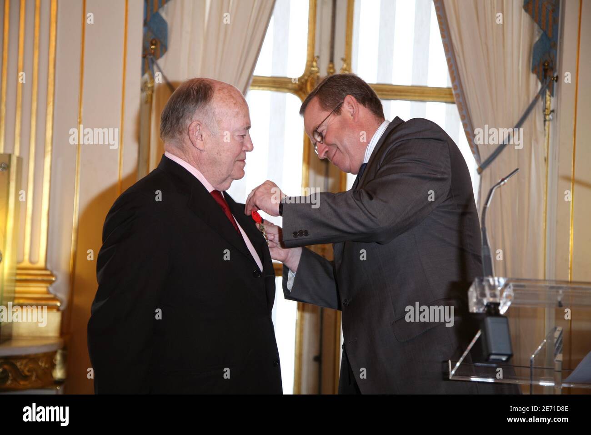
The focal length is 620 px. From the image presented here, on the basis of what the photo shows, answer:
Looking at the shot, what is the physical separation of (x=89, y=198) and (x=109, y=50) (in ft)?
3.40

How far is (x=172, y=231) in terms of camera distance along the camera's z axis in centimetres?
215

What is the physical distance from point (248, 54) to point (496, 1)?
193 cm

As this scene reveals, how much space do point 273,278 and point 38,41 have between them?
9.05 feet

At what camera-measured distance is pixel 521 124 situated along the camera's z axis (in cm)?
459

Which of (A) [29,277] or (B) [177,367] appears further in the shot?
(A) [29,277]

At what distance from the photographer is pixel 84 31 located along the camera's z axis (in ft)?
14.0

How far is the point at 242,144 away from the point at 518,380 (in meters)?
1.36

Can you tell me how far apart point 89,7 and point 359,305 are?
10.1ft

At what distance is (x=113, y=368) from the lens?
1.99 meters

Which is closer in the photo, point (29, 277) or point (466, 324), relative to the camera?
point (466, 324)

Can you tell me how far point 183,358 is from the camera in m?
2.11

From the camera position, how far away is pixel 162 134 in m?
2.43

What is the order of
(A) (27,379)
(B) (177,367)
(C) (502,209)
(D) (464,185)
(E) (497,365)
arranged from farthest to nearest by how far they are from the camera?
(C) (502,209) → (A) (27,379) → (D) (464,185) → (B) (177,367) → (E) (497,365)

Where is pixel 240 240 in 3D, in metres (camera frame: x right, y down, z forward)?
(-0.21, 0.09, 2.32)

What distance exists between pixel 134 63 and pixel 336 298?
2385 millimetres

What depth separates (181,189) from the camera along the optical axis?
7.41 ft

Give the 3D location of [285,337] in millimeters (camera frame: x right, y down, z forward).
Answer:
(-73, 902, 4617)

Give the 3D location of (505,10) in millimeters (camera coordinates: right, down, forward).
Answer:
(1598, -1570, 4676)

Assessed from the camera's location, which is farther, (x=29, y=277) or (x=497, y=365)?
(x=29, y=277)

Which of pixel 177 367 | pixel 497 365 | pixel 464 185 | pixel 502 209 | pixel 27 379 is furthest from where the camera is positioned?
pixel 502 209

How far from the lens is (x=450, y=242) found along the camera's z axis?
2.41 metres

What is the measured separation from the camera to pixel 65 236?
13.7 ft
